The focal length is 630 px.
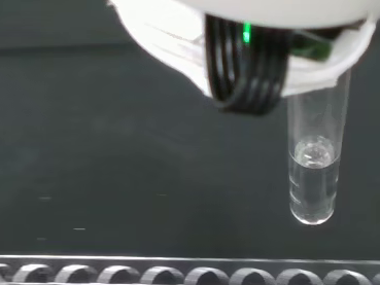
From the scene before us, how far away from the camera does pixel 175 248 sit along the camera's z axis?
0.419 metres

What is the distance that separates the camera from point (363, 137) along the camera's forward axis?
1.505ft

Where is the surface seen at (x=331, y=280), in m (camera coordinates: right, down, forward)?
(0.088, 0.086, 0.389)

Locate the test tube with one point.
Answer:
[315,163]

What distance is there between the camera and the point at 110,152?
47.6cm

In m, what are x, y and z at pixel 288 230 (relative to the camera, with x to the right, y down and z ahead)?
(0.066, 0.059, 0.418)

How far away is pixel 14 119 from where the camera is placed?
50.8 centimetres

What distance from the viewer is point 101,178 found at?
46.2 cm

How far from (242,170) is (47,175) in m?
0.145

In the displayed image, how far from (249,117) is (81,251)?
6.36 inches

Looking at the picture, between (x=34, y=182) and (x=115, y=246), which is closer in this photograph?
(x=115, y=246)

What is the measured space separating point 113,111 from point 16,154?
82 millimetres

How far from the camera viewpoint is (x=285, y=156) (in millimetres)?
456

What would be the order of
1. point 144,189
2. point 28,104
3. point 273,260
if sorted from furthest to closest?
point 28,104, point 144,189, point 273,260

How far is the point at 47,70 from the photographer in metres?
0.538

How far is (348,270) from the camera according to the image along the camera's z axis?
15.33 inches

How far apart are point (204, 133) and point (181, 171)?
38 millimetres

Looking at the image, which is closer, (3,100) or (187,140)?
(187,140)
